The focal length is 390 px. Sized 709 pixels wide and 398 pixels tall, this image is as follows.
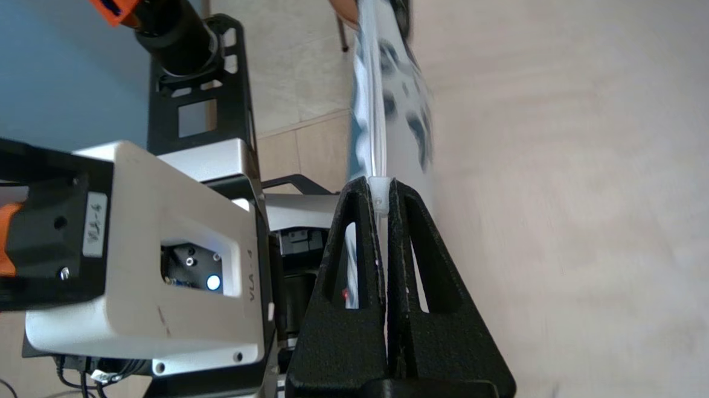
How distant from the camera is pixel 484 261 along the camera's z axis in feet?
0.819

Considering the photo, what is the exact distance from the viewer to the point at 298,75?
4.740 feet

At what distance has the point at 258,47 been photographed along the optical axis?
61.63 inches

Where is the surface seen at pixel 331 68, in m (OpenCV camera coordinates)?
(-0.083, -0.472, 1.406)

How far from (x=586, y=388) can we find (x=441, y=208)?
132 mm

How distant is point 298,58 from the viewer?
147.4cm

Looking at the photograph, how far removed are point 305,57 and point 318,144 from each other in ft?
1.281

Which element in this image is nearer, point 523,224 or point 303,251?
point 523,224

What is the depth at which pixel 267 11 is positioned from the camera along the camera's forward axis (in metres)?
1.618

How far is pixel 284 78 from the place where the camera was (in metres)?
1.462

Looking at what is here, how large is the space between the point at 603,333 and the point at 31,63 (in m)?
1.208

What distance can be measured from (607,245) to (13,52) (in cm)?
118.3

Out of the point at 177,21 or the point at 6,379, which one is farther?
the point at 6,379

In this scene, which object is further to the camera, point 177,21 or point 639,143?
point 177,21

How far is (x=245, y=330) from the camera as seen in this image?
0.422m

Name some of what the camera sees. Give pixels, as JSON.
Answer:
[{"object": "small white zip slider", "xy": [380, 194]}]

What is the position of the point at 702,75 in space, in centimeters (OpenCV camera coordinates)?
(23.1, -8.2, 26.1)

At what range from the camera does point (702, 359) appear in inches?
8.17
